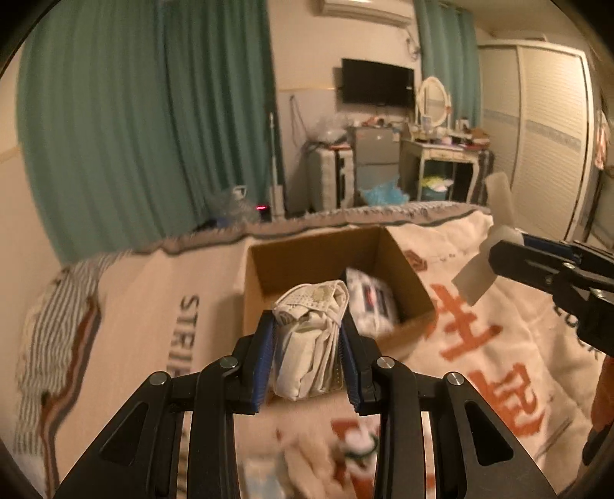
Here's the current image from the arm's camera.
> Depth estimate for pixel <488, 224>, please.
19.1 inches
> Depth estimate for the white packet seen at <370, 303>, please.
11.8 inches
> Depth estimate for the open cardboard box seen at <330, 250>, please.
14.7 inches
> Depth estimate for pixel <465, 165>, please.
73.2 inches
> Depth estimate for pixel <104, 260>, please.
19.6 inches
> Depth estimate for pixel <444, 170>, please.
80.2 inches
